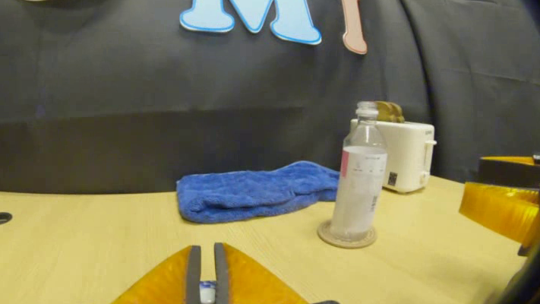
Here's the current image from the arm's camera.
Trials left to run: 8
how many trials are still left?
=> 8 trials
Please report the distance between the lens and the toaster at (408, 154). Use a full sentence.
=> From the viewpoint of this photo, the toaster at (408, 154) is 469 mm away.
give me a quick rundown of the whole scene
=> A folded blue towel, a bottle on a round coaster and a white toaster with bread sticking out sit on a light wood-look table. A dark cloth hangs behind them with parts of large decorative letters on it. Orange gripper parts show at the bottom and right edges.
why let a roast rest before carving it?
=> Resting lets the juices settle so less runs out when you cut it.
how about pixel (197, 51), is it farther than 200 mm from the camera
=> yes
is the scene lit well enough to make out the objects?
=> Yes, the lighting is bright enough to see the main objects clearly.
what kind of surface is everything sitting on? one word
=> Table
Nearer to camera: the bottle at (359, 181), or the towel at (257, 191)? Use a full sentence.
=> Of the bottle at (359, 181) and the towel at (257, 191), the shallower in depth is the bottle.
